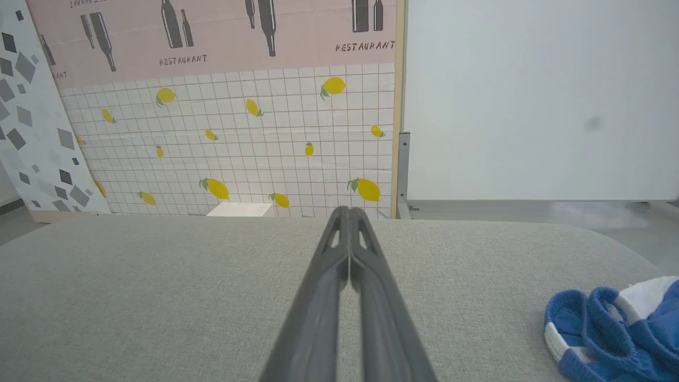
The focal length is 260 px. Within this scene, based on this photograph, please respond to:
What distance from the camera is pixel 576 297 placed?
0.734 feet

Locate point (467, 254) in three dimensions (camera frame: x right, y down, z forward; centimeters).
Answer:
(16.6, 8.5, 34.1)

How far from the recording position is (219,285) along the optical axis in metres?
0.308

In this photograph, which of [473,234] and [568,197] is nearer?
[473,234]

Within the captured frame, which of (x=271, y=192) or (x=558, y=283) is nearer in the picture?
(x=558, y=283)

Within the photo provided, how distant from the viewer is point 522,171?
3.264 feet

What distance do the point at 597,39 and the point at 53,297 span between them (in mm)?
1407

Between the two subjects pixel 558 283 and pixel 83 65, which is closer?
pixel 558 283

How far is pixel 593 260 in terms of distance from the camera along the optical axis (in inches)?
12.79

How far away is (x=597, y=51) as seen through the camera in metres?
0.806

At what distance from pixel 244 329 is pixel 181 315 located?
75mm

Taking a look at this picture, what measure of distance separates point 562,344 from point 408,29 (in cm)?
92.7

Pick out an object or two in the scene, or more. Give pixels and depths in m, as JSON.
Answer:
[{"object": "blue-and-white shorts", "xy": [610, 329], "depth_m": 0.190}]

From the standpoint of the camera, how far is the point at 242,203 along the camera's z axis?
104.3cm

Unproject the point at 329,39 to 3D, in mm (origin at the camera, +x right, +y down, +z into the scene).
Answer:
(-31, -445, 772)

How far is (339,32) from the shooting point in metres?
0.761

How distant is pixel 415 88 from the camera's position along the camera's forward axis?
930 mm

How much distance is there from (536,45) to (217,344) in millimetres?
1129
